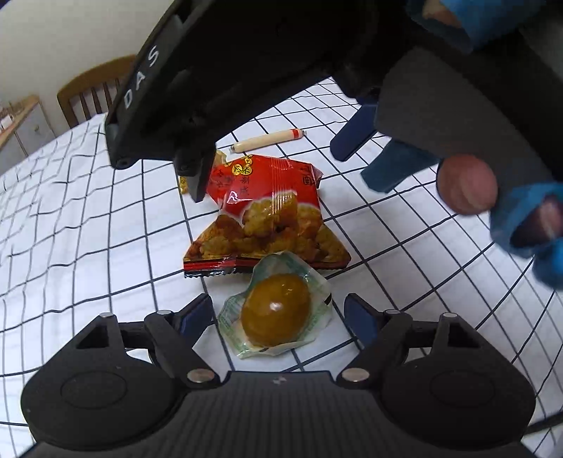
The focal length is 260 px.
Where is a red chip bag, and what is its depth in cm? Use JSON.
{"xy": [266, 199], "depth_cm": 15.4}
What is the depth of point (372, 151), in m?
0.283
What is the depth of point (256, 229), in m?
0.153
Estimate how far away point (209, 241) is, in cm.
15.4
